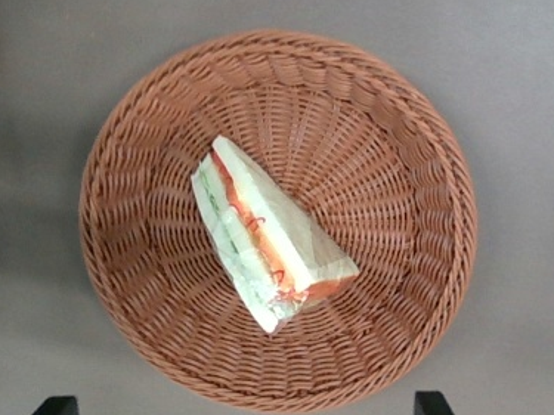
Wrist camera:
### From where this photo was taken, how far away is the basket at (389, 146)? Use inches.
17.5 in.

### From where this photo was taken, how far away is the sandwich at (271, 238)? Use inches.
14.7 in.

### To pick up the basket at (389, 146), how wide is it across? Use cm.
29.1 cm.

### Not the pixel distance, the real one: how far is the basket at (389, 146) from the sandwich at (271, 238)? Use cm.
13.1 cm.

